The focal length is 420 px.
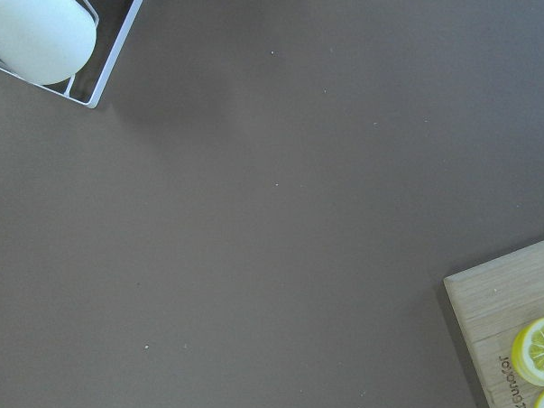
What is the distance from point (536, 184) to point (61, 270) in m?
0.483

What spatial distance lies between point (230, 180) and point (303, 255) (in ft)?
0.341

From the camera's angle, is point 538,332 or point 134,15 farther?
point 134,15

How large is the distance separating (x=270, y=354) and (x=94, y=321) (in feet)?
0.577

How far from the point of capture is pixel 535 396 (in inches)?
15.42

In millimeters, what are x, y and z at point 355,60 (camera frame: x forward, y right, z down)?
(426, 85, -146)

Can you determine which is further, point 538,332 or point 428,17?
point 428,17

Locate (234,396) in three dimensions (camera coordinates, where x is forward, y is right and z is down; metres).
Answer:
(0.412, -0.037, 0.189)

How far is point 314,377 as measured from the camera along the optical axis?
1.353ft

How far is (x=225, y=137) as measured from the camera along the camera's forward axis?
1.387 ft

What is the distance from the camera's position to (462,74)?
1.395ft

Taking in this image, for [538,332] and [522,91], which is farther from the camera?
[522,91]

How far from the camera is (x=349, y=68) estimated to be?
426 millimetres

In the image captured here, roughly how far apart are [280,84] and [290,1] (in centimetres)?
8.7

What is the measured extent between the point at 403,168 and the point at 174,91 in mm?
243

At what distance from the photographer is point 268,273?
0.417 m

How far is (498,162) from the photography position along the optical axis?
421mm

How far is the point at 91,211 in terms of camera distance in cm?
42.0

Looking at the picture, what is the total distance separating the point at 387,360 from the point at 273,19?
361mm

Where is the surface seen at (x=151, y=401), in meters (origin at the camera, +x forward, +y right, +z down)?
(0.412, -0.118, 0.193)

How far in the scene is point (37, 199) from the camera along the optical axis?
421mm
